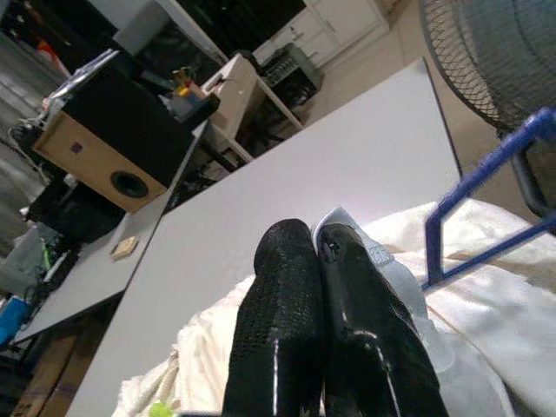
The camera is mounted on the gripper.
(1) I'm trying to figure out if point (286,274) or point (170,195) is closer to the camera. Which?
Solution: point (286,274)
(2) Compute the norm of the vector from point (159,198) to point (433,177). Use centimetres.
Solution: 80.3 cm
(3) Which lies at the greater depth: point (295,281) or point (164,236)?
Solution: point (164,236)
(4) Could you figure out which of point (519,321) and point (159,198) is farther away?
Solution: point (159,198)
